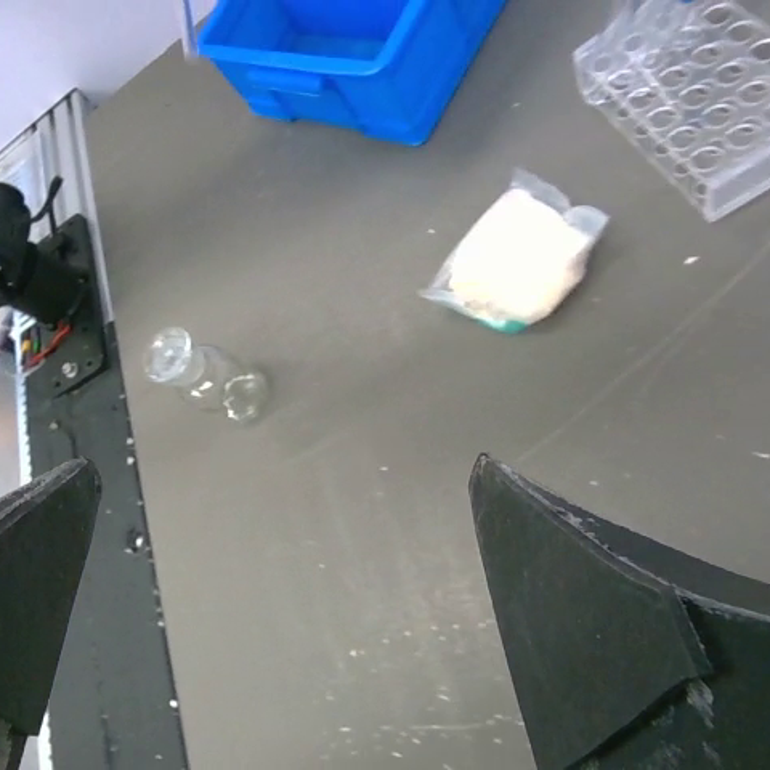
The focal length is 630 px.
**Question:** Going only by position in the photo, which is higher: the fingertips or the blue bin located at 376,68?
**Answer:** The blue bin located at 376,68 is higher in the photo.

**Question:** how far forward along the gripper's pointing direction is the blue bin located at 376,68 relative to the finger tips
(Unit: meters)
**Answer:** Roughly 0.331 m.

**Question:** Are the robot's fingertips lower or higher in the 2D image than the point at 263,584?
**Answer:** In the 2D image, the robot's fingertips appear higher than the point at 263,584.

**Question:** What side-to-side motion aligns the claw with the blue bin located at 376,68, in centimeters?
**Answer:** 5.3 cm to the right or so.

